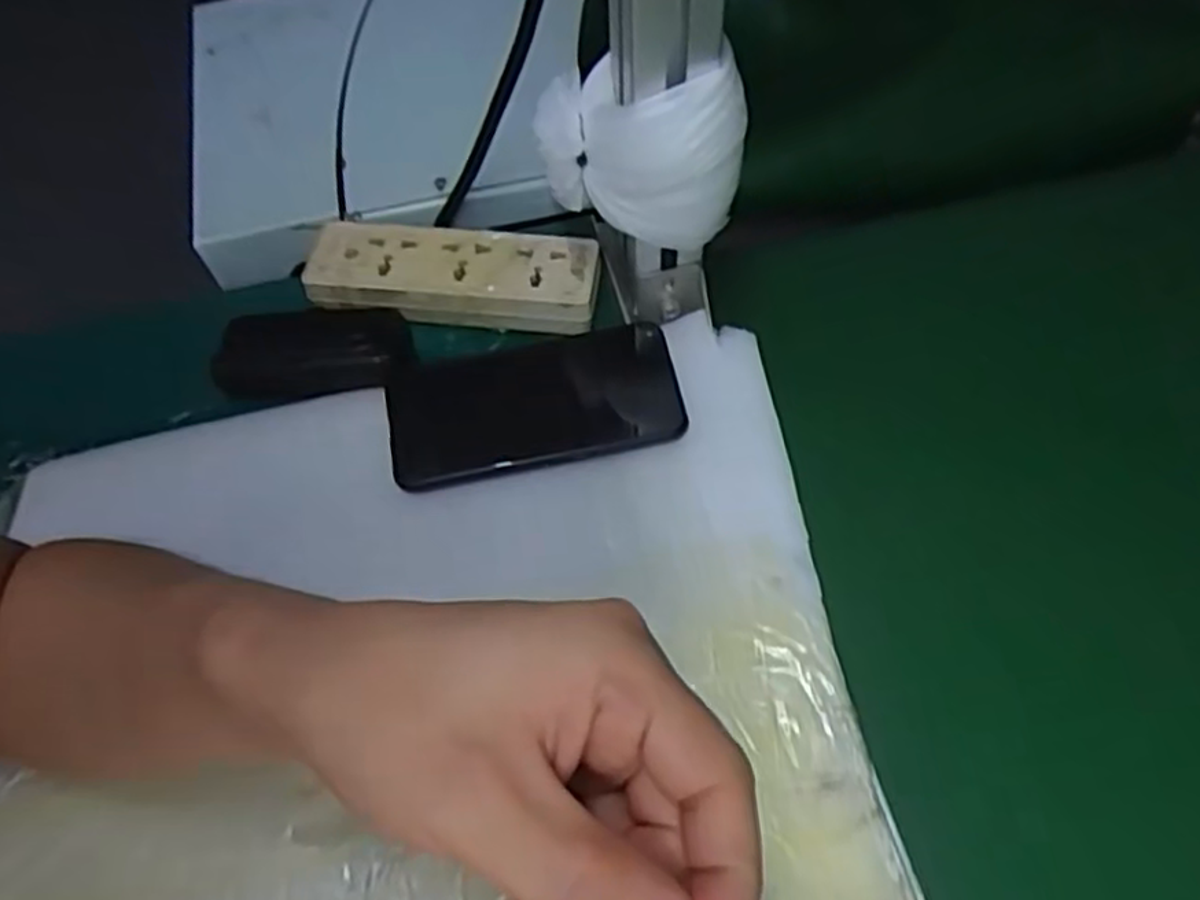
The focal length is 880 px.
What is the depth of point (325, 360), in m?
0.493
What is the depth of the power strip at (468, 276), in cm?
52.4
